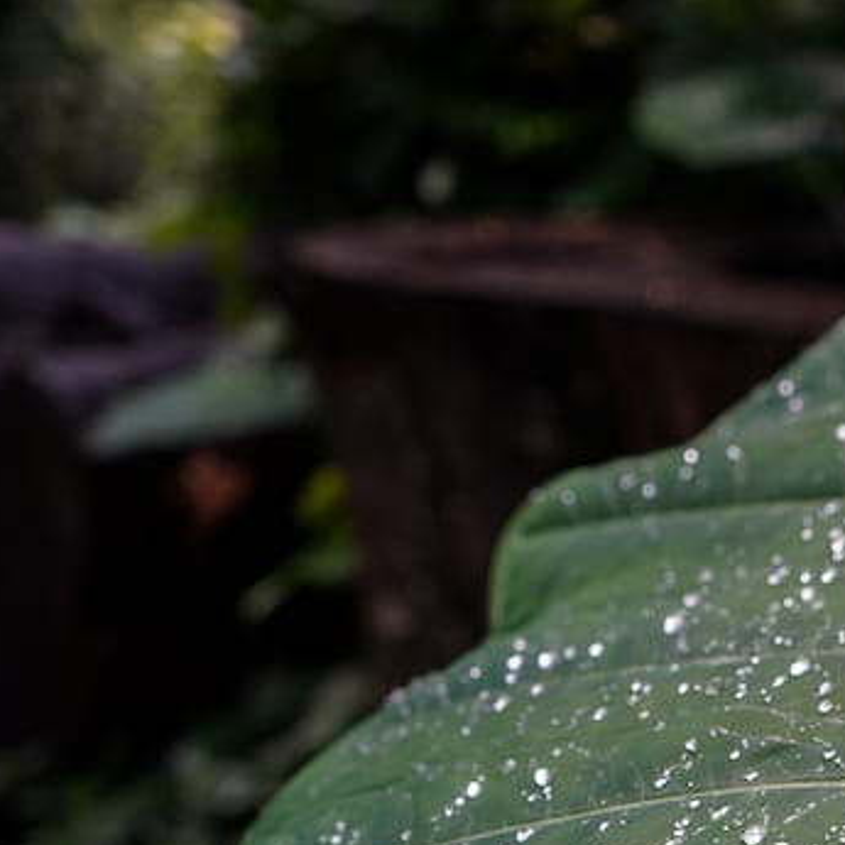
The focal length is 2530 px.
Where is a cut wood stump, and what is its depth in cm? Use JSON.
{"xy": [515, 383], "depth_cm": 193.7}
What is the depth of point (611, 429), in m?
1.901
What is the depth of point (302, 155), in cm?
270.5
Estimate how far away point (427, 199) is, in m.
2.541
